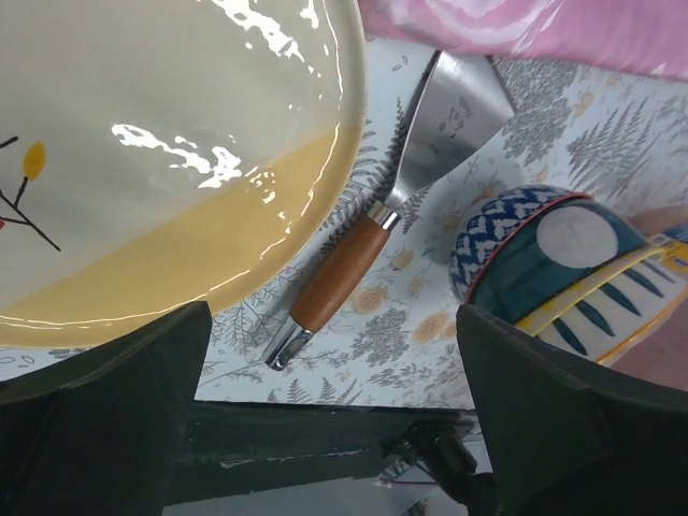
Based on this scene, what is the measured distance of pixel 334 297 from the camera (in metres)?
0.253

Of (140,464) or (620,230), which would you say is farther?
(620,230)

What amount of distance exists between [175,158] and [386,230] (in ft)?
0.408

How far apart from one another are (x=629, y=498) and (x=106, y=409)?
93 millimetres

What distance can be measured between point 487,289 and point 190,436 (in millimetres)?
236

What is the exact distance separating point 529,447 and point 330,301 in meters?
0.168

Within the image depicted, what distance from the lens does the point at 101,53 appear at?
137mm

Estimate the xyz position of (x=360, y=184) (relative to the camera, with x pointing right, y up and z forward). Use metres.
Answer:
(0.014, 0.044, 0.241)

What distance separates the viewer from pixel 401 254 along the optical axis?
0.302 metres

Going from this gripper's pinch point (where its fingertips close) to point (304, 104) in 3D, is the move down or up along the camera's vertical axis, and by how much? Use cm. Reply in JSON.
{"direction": "up", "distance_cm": 8.7}

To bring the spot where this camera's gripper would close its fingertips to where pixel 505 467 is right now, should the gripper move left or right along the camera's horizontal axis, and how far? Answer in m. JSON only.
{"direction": "right", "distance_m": 0.044}

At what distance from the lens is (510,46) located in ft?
0.636

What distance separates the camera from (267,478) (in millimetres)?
419

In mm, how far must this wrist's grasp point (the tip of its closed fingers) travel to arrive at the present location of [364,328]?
195

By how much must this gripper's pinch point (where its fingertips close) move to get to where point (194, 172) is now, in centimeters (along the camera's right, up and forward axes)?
(-5.8, 5.6, 2.8)

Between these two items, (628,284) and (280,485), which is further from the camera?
(280,485)

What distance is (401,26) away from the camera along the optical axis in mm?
173

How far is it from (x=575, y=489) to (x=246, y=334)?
0.723ft

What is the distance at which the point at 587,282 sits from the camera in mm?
222

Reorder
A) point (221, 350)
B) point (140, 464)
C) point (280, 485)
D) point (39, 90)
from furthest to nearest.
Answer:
point (280, 485) > point (221, 350) > point (39, 90) > point (140, 464)

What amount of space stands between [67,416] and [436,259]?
29.0 centimetres

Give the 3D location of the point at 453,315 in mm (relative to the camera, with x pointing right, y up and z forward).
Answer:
(113, -52, 406)

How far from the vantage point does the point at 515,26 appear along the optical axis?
0.613ft

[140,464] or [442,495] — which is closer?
[140,464]

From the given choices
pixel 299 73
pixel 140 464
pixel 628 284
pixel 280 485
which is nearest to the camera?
pixel 140 464

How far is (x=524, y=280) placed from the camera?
239mm

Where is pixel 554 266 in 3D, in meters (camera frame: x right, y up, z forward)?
(0.121, -0.002, 0.231)
